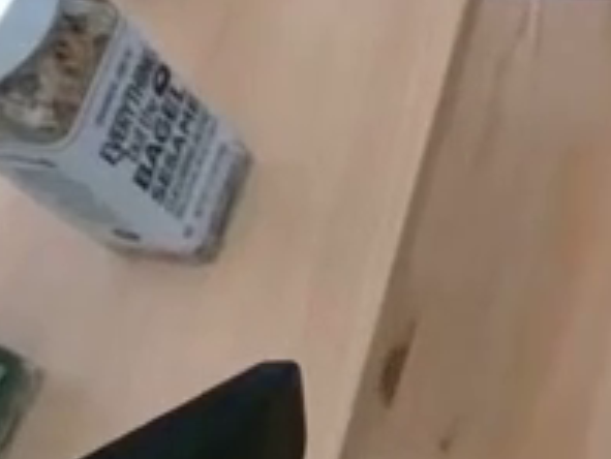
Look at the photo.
> Pick the farther one: the surface at column 482, row 407 or the surface at column 392, row 212.
surface at column 482, row 407
> The surface at column 432, row 252 is how far from the camera? Use centimeters. Roughly is fine. Leave out the unit.
46
> The surface at column 395, row 277 is how far from the camera? Use centimeters. Roughly is fine. Leave out the unit.
30
